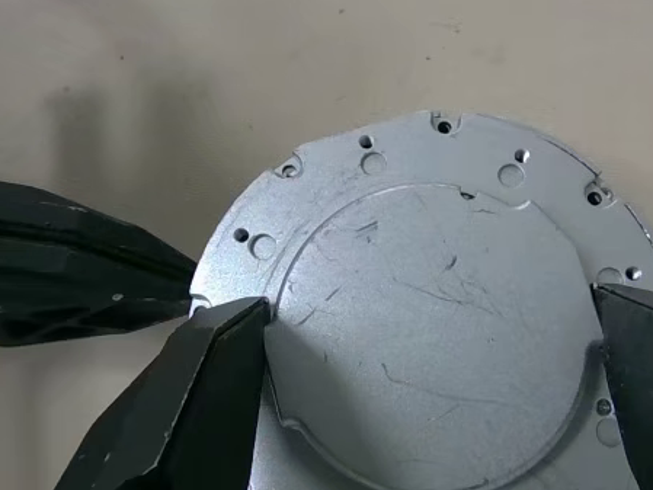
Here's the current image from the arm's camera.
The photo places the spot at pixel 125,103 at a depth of 6.7 inches.
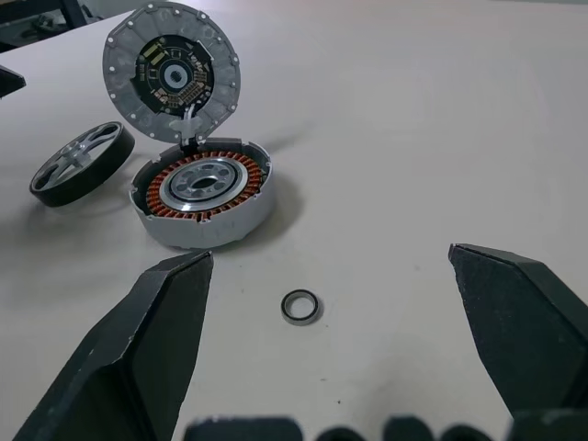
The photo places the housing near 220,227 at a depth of 8.5 inches.
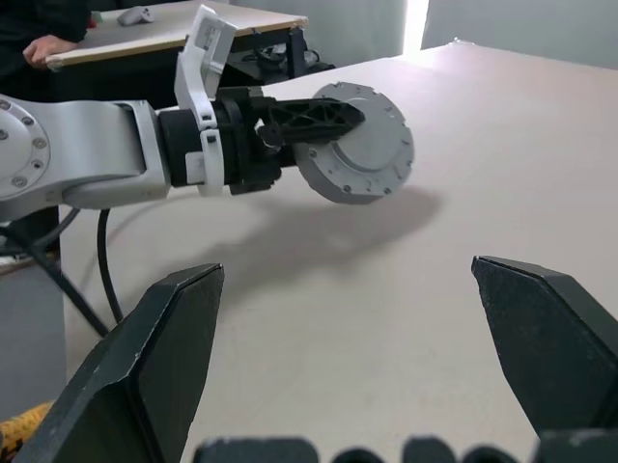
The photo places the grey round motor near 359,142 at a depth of 10.2 inches.
